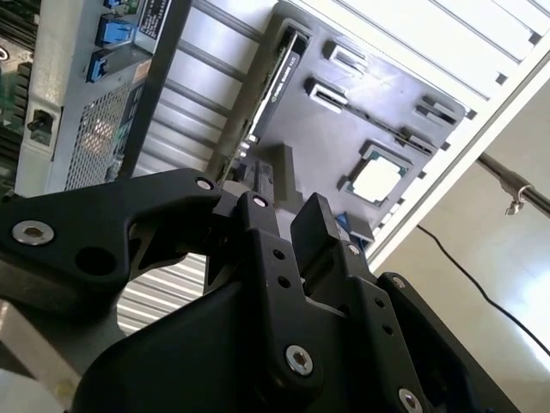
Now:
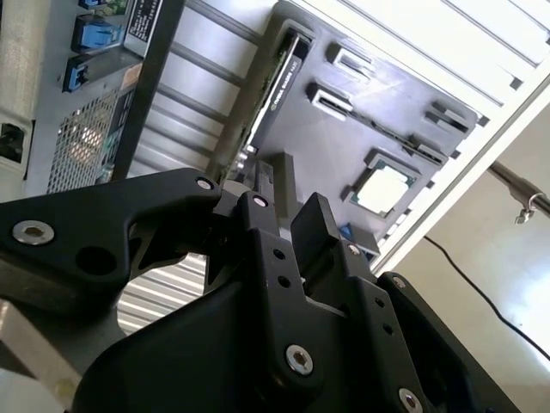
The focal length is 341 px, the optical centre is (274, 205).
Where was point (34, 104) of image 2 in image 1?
[64, 92]
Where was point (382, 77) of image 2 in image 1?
[375, 72]
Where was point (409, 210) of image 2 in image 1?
[402, 199]
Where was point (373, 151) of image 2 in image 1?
[367, 142]
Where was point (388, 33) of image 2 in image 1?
[380, 31]
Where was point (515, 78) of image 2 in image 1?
[500, 74]
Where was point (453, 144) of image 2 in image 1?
[443, 136]
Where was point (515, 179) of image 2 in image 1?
[504, 171]
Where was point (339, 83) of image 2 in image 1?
[335, 79]
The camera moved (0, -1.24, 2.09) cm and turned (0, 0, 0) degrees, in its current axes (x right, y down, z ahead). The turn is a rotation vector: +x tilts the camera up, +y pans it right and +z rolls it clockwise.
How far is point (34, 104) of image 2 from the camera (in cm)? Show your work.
Match in image 1: (64, 92)
Lens distortion: small
Corrected for the turn = (64, 92) rotated by (0, 0, 0) degrees = (64, 92)
Shift in x = 64 - 34 = 30 px
Pixels from centre = 64 - 274 = -210 px
Depth = (focal length · move right - pixels from centre · move ahead) / shift = (341 · 0 - (-210) · 2.09) / 30 = (0 - (-438.9)) / 30 = 438.9 / 30 = 14.6 cm
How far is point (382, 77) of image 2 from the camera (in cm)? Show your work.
Match in image 1: (375, 72)
Lens distortion: small
Corrected for the turn = (375, 72) rotated by (0, 0, 0) degrees = (375, 72)
Shift in x = 375 - 382 = -7 px, too small to triangulate
Depth by eye ≈ 30.3 cm
